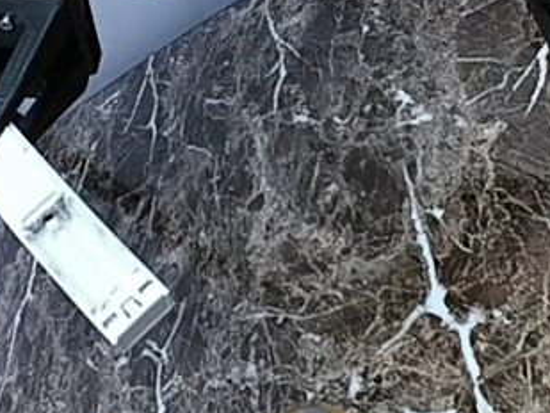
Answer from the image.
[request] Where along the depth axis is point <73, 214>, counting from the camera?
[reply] 9.1 in.
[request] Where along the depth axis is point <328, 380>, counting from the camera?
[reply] 13.9 in.
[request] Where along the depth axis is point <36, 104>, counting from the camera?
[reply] 10.7 in.
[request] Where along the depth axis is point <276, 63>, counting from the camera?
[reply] 21.4 in.
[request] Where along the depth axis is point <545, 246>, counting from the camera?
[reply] 12.1 in.
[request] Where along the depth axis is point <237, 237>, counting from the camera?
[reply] 18.2 in.
